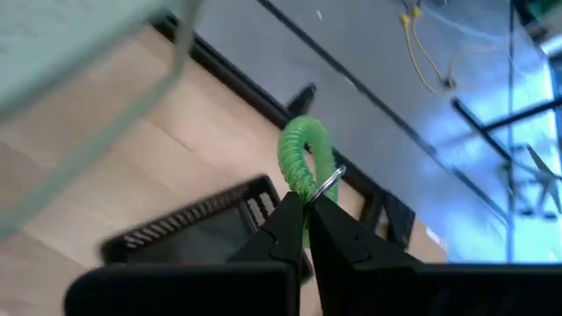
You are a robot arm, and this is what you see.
> Who's closer to the camera, the surface at column 543, row 125 or the surface at column 117, row 94?
the surface at column 117, row 94
> How big is the depth gap between the surface at column 432, row 30 and the surface at column 364, row 143?
roughly 86cm
> Between the surface at column 269, row 192 and the surface at column 291, row 46, which is nearer the lens?
the surface at column 269, row 192
> Give me the depth of the surface at column 515, row 90.
roughly 287cm
> Measure how far the surface at column 117, row 94 and the surface at column 515, row 90 are from each other.
roughly 367cm
